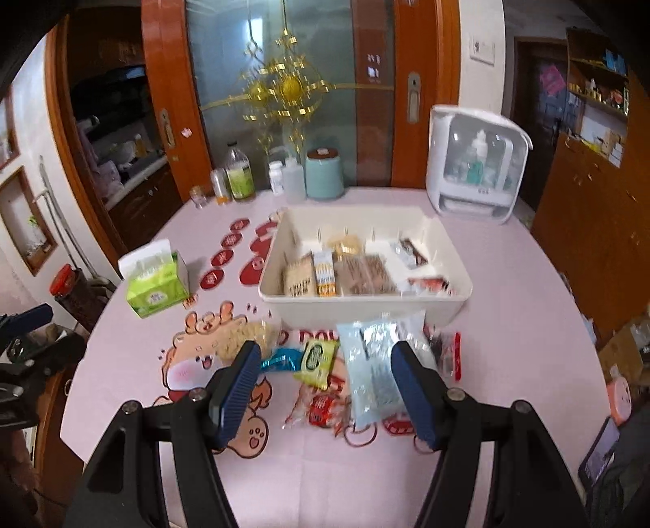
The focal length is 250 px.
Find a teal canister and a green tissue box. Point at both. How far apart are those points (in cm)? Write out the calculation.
Teal canister: at (323, 169), depth ≈ 61.9 cm
Green tissue box: at (163, 288), depth ≈ 40.4 cm
Gap in the image plane ≈ 43.7 cm
Depth gap = 61.9 − 40.4 = 21.5 cm
Distance = √(gap in the image plane² + depth gap²) = √(43.7² + 21.5²) = 48.7 cm
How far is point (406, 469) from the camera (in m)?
0.23
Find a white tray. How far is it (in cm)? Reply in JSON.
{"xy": [303, 228], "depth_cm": 52.6}
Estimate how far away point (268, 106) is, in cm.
59.4
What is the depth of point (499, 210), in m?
0.56
